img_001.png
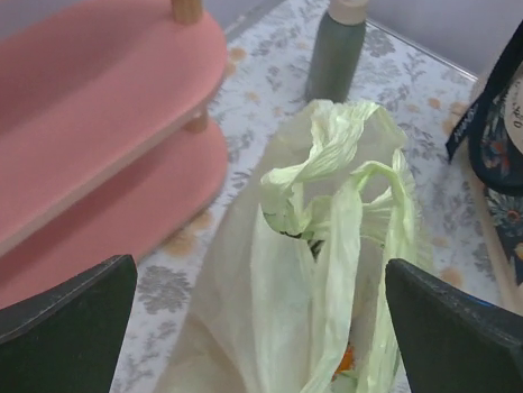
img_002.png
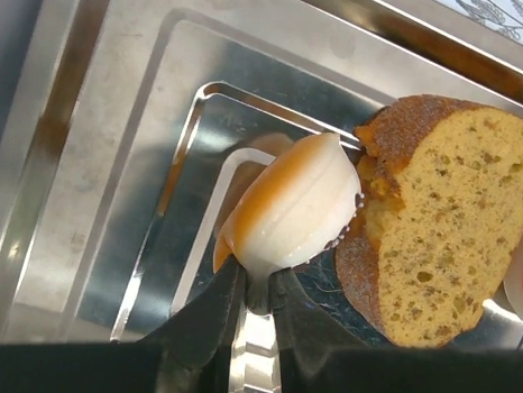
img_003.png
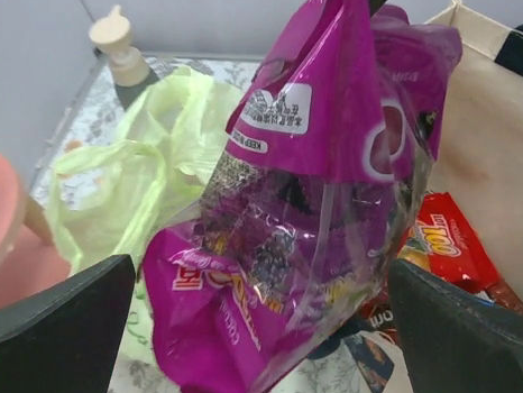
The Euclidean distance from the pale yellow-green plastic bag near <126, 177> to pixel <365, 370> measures 11 inches.
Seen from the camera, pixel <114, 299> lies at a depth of 5 inches.
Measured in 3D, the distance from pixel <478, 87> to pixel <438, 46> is 10 inches.
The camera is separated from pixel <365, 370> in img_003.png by 16 inches.
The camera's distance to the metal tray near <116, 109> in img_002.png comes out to 7 inches.
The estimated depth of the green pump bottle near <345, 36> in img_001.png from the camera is 21 inches.
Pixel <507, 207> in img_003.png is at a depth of 17 inches.
